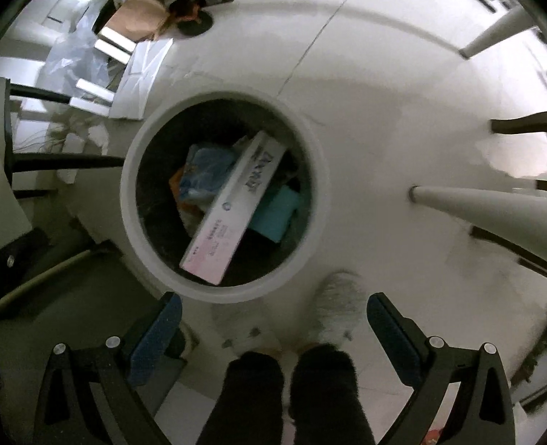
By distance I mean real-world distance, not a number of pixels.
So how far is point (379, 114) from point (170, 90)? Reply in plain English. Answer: The segment joining point (379, 114) and point (170, 90) has a length of 461 mm.
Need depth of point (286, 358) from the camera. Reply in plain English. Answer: From the viewpoint of this photo, point (286, 358) is 446 mm away.
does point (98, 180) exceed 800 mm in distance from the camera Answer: no
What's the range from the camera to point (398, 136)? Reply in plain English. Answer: The camera is separated from point (398, 136) by 387 mm.
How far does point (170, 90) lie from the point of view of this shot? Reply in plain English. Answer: The camera sees point (170, 90) at a depth of 411 mm.
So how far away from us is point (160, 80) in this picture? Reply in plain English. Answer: The distance from the camera to point (160, 80) is 404 mm.
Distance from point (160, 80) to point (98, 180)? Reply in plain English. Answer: Straight-line distance, point (98, 180) to point (160, 80): 296 mm.
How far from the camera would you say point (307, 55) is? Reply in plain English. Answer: Along the camera's viewing axis, point (307, 55) is 373 mm out.
